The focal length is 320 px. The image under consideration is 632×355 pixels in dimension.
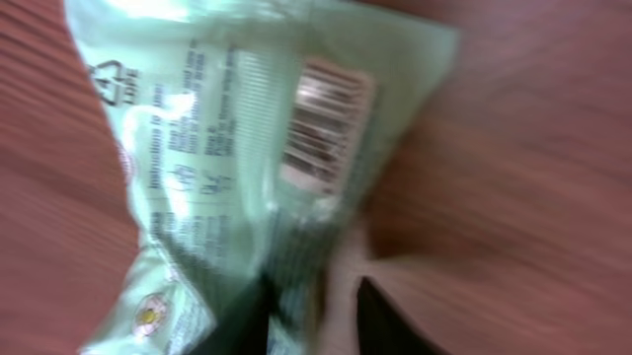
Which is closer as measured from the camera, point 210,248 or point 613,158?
point 613,158

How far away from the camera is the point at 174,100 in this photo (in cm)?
9.7

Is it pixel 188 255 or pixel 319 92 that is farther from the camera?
pixel 188 255

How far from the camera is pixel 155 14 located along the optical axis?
0.095 metres

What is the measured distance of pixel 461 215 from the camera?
95 mm

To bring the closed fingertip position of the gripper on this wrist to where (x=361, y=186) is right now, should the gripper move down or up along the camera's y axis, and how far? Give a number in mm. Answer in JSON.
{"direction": "up", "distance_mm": 32}

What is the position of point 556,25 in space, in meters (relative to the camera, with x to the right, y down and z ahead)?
(0.059, -0.037, 0.077)

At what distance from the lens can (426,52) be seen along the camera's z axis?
0.084 m

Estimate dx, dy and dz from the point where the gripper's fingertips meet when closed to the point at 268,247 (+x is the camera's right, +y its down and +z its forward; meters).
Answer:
(-0.014, -0.012, 0.007)

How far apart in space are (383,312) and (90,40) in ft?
0.388

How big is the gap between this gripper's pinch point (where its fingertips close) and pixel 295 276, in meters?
0.011

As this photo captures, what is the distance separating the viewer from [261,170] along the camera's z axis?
97 mm

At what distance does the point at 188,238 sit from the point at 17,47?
3.60 inches

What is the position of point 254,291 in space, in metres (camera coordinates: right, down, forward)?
(-0.015, 0.029, 0.080)

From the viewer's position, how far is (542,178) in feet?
0.287

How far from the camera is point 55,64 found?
111 mm

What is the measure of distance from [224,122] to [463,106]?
68 millimetres

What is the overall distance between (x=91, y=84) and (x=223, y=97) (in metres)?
0.054

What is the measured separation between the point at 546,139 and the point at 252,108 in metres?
0.081

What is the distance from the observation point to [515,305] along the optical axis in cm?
10.0

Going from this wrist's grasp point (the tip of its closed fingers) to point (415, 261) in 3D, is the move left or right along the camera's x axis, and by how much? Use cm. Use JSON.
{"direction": "right", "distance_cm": 3.3}

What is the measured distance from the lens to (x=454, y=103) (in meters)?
0.087

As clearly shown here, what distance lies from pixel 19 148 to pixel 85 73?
48 millimetres

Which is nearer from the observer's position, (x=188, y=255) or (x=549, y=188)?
(x=549, y=188)

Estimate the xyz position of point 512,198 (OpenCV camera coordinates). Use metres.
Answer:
(0.057, 0.007, 0.091)
